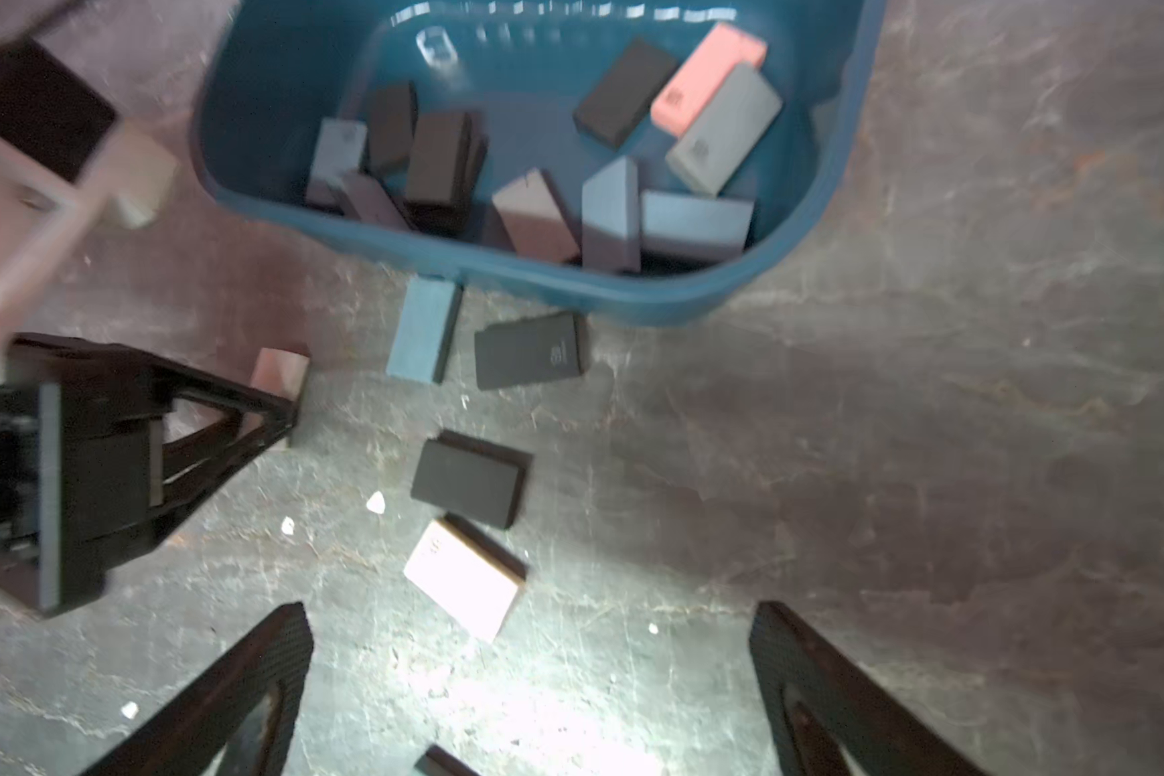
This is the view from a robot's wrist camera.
To bring the pink eraser at pixel (726, 48) toward the blue eraser at pixel (432, 299), should the gripper drag it leftward in the image?

yes

Scanning the photo from top to bottom, which of the pink eraser at pixel (726, 48) or the blue eraser at pixel (432, 299) would you reach last?

the blue eraser

Suppose each object is pasted where the other one was. Is the blue eraser at pixel (432, 299) now to the right or left of the black eraser at pixel (611, 112)?

right

